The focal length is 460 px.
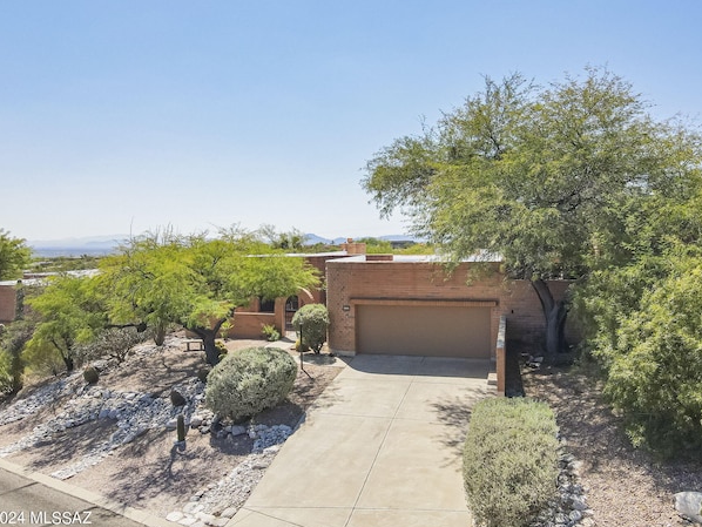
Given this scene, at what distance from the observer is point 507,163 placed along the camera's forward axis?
41.8 feet

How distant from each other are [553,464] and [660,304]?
322cm

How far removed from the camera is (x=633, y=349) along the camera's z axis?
25.3 ft

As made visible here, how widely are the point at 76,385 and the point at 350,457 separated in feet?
39.0

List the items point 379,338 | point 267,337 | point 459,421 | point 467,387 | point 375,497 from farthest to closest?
point 267,337
point 379,338
point 467,387
point 459,421
point 375,497

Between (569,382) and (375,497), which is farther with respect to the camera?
(569,382)

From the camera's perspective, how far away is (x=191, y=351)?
63.8ft

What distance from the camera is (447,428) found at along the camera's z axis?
11.1m

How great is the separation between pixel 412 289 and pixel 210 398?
7964 mm

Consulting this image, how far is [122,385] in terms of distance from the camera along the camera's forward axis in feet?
52.3

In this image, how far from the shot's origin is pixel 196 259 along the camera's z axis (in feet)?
49.0

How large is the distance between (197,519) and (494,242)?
929 centimetres

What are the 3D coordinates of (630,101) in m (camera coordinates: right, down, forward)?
(7.37, -4.26, 12.14)

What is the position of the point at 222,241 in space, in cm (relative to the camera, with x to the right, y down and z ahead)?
(-433, -75, 1560)

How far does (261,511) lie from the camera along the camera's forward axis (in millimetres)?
8600

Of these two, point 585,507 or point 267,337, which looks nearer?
point 585,507

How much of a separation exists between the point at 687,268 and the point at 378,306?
10.9 m

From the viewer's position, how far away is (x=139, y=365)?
18.0 metres

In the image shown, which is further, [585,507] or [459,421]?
[459,421]

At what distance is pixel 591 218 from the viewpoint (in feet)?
39.1

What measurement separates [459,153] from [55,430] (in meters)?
16.5

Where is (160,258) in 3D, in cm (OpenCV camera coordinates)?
(-579, -14, 1407)

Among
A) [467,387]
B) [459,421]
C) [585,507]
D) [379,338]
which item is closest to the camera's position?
[585,507]
